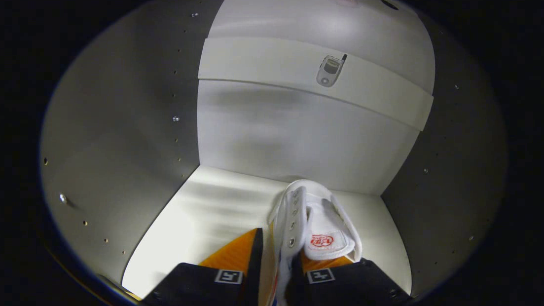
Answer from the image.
depth of point (276, 58)	16 centimeters
point (185, 180) z distance from camera	22 centimeters
point (167, 224) camera depth	14 centimeters
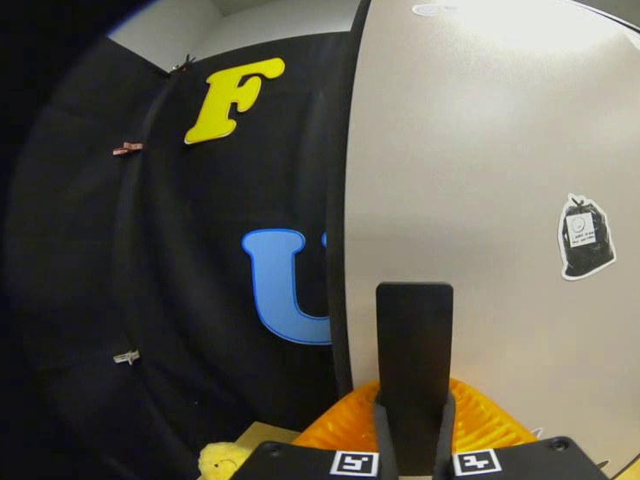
depth of point (317, 167)	64 centimeters
the shoe cabinet door @ (513, 196) z distance from camera	12 centimeters
point (220, 149) camera depth	71 centimeters
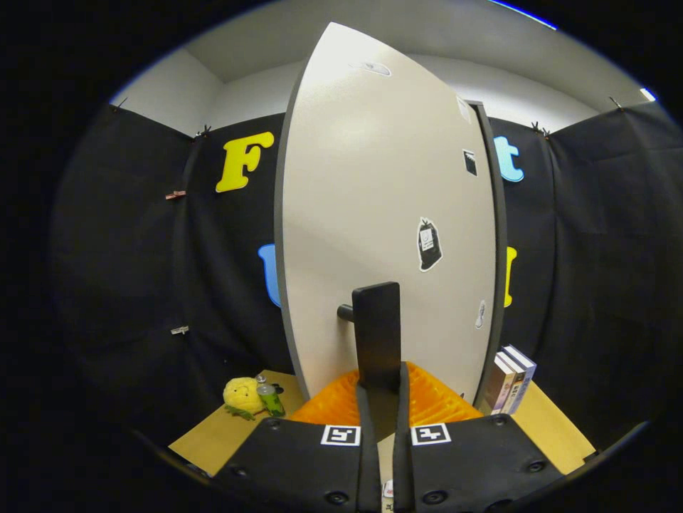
depth of the small green bottle @ (270, 400)	53 centimeters
the yellow plush toy @ (240, 394) z distance from camera	55 centimeters
point (567, 246) camera depth	69 centimeters
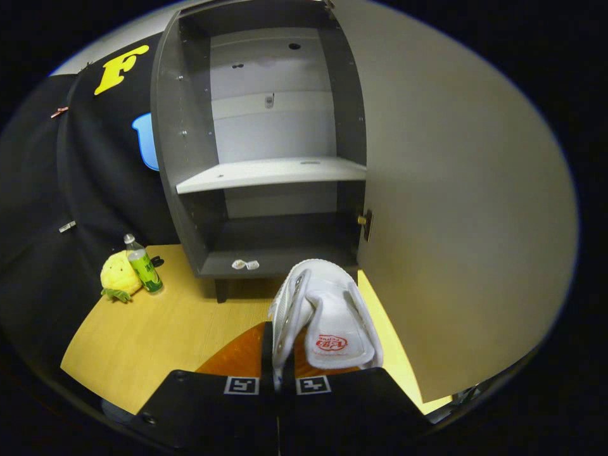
depth of the worktop @ (154, 335)	32 centimeters
point (158, 367) z distance from camera	24 centimeters
point (440, 219) camera depth	17 centimeters
